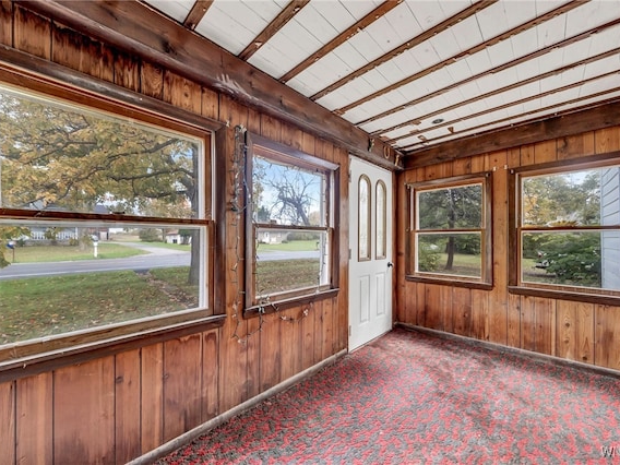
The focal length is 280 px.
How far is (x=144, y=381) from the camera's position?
1630 mm

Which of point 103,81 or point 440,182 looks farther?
point 440,182

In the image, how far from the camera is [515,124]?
289 centimetres

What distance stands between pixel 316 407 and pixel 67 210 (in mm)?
2072

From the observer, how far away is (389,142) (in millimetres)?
3450

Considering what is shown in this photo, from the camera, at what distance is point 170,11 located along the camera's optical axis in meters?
1.49

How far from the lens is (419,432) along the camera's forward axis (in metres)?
1.84

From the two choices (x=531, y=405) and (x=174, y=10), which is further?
(x=531, y=405)

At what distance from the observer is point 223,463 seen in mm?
1624

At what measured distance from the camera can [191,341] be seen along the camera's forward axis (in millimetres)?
1827

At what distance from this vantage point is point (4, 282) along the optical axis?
128 centimetres

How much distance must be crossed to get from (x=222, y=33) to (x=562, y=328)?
12.9ft

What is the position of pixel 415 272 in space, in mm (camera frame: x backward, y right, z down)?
(-3908, 1504, 565)

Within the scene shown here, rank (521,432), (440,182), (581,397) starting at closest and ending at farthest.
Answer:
(521,432)
(581,397)
(440,182)

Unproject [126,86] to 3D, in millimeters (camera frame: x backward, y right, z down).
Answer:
(-1559, -1012, -805)

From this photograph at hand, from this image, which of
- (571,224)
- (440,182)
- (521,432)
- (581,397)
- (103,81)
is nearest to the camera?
(103,81)

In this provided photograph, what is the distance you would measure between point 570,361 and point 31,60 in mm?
4597

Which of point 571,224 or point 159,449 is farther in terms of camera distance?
point 571,224

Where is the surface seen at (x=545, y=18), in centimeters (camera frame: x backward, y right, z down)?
(-147, 128, -116)

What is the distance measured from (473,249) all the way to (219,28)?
3.43 meters

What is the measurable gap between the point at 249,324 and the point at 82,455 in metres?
1.07

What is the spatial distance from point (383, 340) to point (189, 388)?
248 centimetres

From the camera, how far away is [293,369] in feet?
8.13
